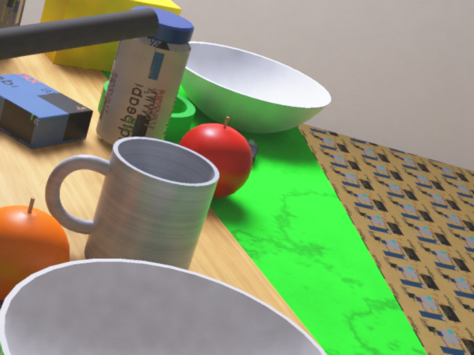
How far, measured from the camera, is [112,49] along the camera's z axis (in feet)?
3.514

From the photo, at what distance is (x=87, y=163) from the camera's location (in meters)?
0.652

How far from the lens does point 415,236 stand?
11.262 ft

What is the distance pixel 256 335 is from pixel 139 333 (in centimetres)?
6.9

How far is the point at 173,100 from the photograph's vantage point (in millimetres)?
872

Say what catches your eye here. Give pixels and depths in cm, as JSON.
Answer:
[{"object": "mug", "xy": [141, 201], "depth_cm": 63.7}, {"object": "jar", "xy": [146, 81], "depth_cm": 84.6}]

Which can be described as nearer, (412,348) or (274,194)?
(412,348)

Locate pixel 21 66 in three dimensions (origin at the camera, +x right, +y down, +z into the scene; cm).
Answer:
(-22.0, -11.4, 101.0)

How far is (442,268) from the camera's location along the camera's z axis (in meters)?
3.240

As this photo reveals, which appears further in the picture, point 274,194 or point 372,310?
point 274,194

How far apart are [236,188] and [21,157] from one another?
178mm

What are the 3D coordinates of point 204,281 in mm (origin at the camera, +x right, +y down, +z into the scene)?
(-20, 62, 592)

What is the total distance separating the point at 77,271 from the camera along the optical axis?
1.841ft

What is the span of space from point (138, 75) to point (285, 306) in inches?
10.18

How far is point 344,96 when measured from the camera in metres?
4.225

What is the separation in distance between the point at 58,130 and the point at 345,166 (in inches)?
122.96

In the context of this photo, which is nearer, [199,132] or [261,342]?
[261,342]

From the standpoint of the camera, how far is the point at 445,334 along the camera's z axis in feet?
9.163
